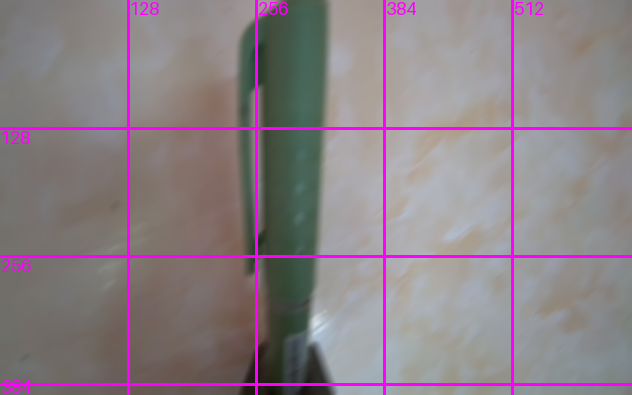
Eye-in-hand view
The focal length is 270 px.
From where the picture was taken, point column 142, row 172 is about 7.7 centimetres away.
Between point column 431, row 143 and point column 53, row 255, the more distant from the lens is point column 431, row 143.
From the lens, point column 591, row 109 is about 17.2 centimetres away.
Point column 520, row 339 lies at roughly 15.8 centimetres from the camera.
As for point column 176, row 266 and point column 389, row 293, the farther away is point column 389, row 293.
